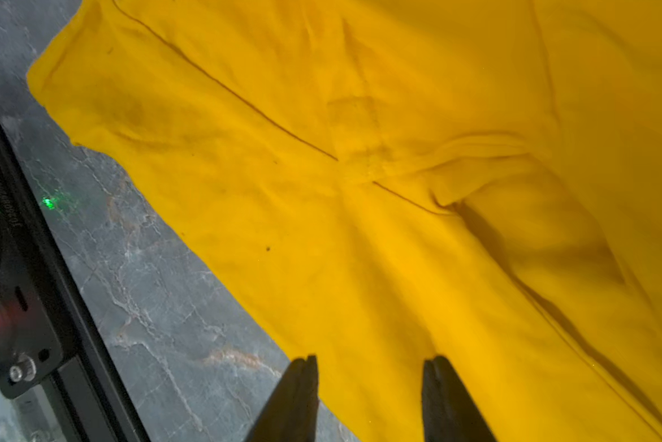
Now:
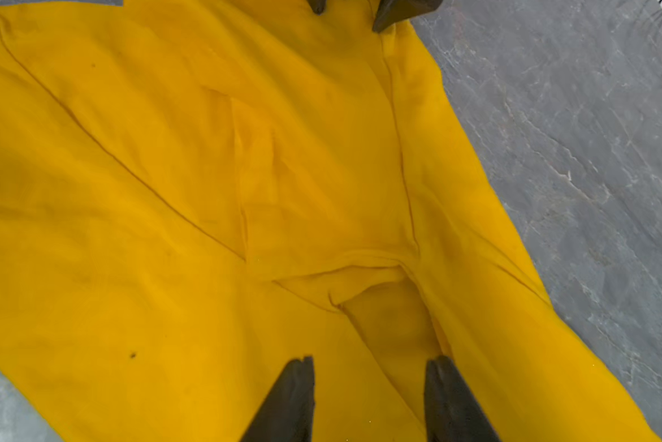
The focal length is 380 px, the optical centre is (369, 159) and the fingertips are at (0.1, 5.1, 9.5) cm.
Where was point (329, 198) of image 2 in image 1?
[424, 74]
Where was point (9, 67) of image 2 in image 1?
[129, 25]
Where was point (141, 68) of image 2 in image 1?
out of view
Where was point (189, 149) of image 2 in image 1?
[268, 55]
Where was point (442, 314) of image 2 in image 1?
[602, 216]
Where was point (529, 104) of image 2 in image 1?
out of view
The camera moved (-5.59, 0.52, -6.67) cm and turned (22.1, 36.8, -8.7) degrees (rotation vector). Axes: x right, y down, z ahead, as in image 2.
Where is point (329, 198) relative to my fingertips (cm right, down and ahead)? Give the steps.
In image 1: (424, 74)
Lens distortion: small
Without the rotation = (424, 74) rotated by (-22.1, -36.8, 8.7) degrees = (162, 216)
Disparity in x = 162 − 329 = -167 px
Pixels from centre = 162 − 369 = -207 px
Depth = (focal length × move right − pixels from centre × move ahead) / disparity = (380 × (-5.59) − (-207) × (-6.67)) / (-167) = (-2124.2 − 1380.69) / (-167) = -3504.89 / (-167) = 21.0 cm
Right of the camera ≈ -2.2 cm
Down from the camera ≈ 2.0 cm
From the fingertips = (right, down, depth) − fingertips = (-2.2, 2.0, 21.0) − (0.1, 5.1, 9.5) = (-2.3, -3.1, 11.5) cm
Between the fingers? no
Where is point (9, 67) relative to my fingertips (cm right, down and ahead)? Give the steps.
In image 1: (129, 25)
Lens distortion: small
Without the rotation = (129, 25) rotated by (-22.1, -36.8, 8.7) degrees = (-433, 26)
Disparity in x = -433 − 9 = -442 px
Pixels from centre = -433 − 369 = -802 px
Depth = (focal length × move right − pixels from centre × move ahead) / disparity = (380 × (-5.59) − (-802) × (-6.67)) / (-442) = (-2124.2 − 5349.34) / (-442) = -7473.54 / (-442) = 16.9 cm
Right of the camera ≈ -16.0 cm
Down from the camera ≈ -3.8 cm
From the fingertips = (right, down, depth) − fingertips = (-16.0, -3.8, 16.9) − (0.1, 5.1, 9.5) = (-16.1, -8.9, 7.4) cm
Between the fingers? no
